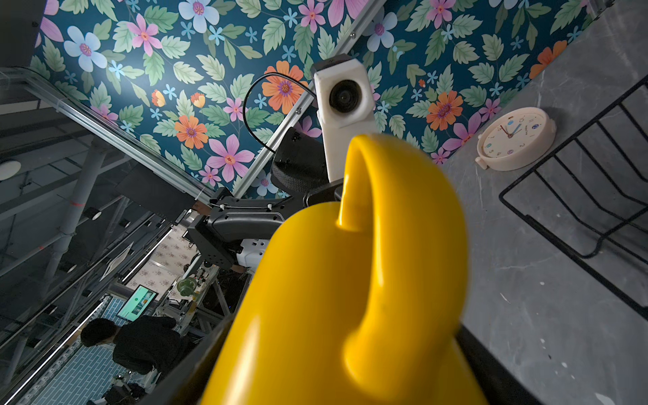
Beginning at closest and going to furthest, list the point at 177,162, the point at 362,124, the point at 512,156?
the point at 362,124 < the point at 512,156 < the point at 177,162

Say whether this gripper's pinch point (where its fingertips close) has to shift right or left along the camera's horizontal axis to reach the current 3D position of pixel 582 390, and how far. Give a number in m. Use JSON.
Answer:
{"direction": "right", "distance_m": 0.259}

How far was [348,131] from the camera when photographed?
162 mm

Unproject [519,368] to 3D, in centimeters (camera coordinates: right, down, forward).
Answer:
(22.8, 20.7, 28.7)

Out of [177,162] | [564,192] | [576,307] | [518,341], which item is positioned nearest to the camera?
[576,307]

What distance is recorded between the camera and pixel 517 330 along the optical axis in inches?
12.18

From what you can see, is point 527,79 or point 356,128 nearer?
point 356,128

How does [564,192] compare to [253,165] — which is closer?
[564,192]

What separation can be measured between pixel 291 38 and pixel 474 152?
52.0 cm

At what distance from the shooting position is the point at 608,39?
44.5cm

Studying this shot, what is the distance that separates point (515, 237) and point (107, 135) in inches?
38.38

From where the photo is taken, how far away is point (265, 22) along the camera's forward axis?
539 millimetres

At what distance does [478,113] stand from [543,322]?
0.532 meters

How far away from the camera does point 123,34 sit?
540 millimetres

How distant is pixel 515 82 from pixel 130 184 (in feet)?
3.949

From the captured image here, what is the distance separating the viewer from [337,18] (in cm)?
53.9

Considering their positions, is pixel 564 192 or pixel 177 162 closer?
pixel 564 192

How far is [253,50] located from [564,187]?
688 millimetres

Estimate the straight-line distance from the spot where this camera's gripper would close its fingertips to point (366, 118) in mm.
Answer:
121

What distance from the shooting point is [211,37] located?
54.9 centimetres

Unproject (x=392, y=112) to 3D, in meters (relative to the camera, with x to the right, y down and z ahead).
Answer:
(0.149, -0.219, 0.641)

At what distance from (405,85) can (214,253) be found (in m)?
0.585

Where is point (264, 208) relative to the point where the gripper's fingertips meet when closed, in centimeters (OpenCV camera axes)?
(-11.2, -3.2, 24.8)

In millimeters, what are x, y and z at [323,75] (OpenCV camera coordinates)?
(-10, -71, 142)

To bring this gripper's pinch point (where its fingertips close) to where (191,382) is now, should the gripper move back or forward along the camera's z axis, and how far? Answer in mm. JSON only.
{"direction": "back", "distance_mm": 35}

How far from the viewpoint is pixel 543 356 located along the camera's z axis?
10.88 inches

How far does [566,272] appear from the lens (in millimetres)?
303
